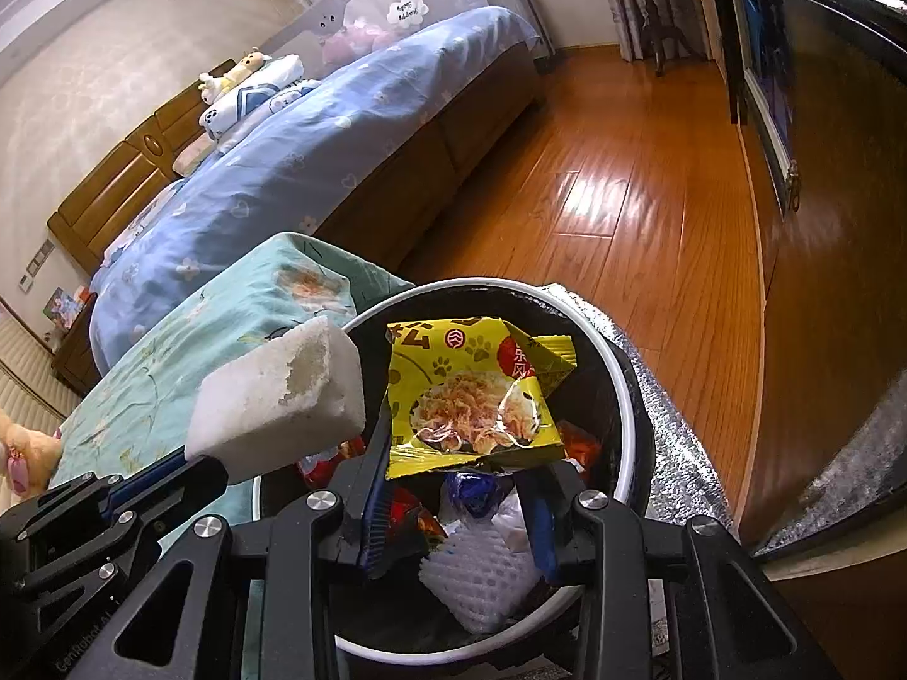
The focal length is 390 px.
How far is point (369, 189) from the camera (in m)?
0.84
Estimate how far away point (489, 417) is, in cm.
8.7
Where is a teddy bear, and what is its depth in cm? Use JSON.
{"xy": [215, 86], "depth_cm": 128.8}
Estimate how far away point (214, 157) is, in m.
1.58
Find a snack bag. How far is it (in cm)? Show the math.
Position in the image: (470, 385)
Opposite edges: (387, 397), (543, 398)
Span in the image = √((543 - 387)² + (398 - 397)²) = 156 px
Physical span ≈ 3.8 cm
Distance from the camera = focal length × physical span / span in the image = 390 × 3.8 / 156 = 9.5 cm
